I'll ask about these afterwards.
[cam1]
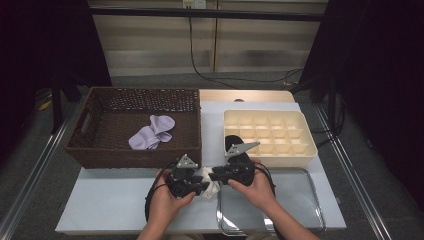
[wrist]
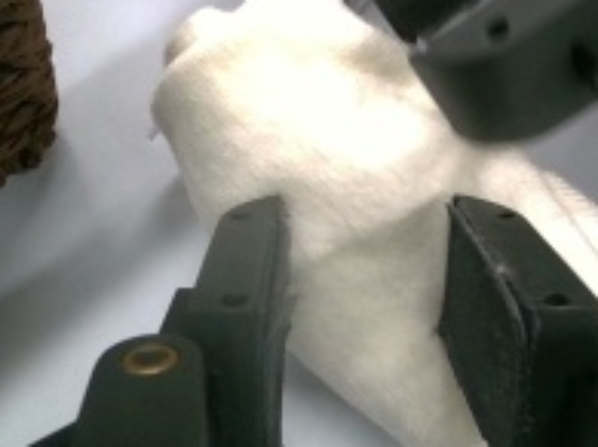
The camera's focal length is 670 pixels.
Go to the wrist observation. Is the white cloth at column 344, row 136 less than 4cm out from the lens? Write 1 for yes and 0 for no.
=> 0
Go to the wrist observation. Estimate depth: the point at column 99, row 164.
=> 13.4cm
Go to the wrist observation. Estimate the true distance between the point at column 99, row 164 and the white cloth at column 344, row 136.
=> 6.5cm
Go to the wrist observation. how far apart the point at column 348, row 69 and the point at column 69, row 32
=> 8.4cm
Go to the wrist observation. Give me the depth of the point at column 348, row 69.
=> 8.9cm
